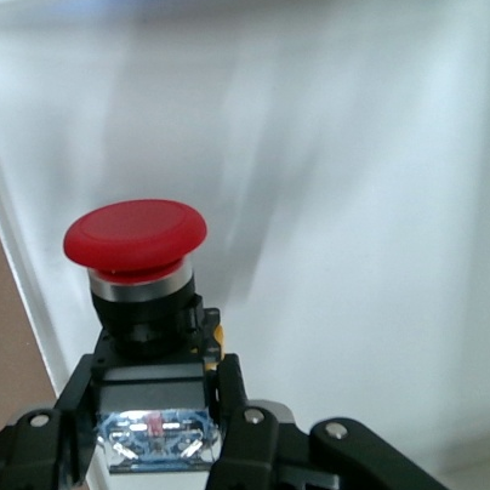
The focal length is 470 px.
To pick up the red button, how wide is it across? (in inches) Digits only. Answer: 1.5
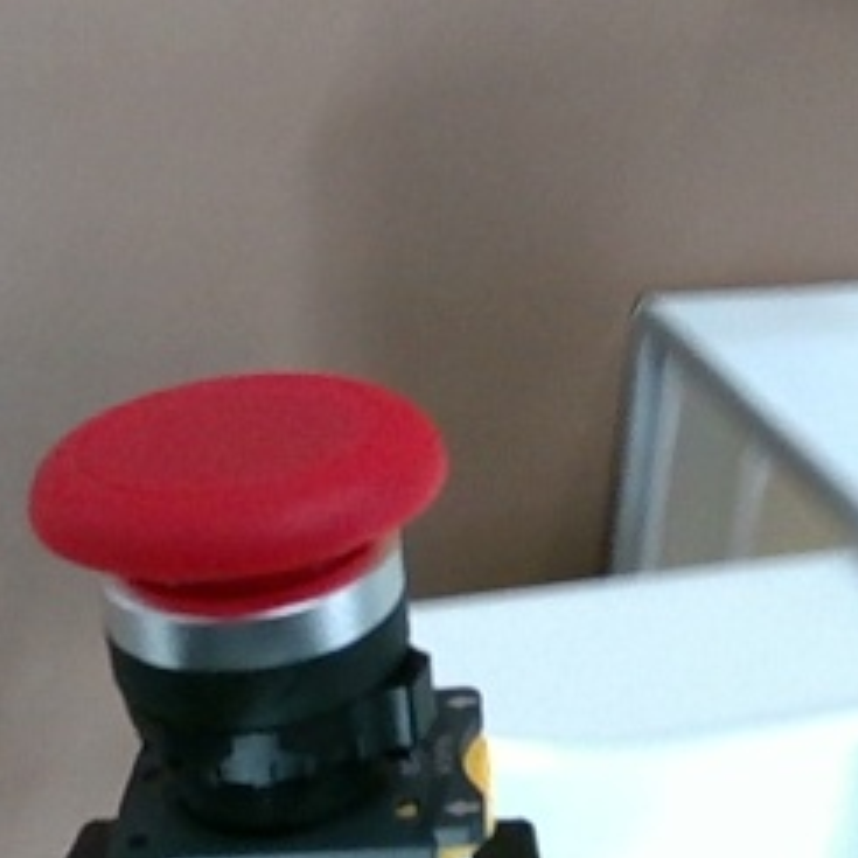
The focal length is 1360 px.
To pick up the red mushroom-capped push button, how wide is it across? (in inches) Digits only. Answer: 1.5
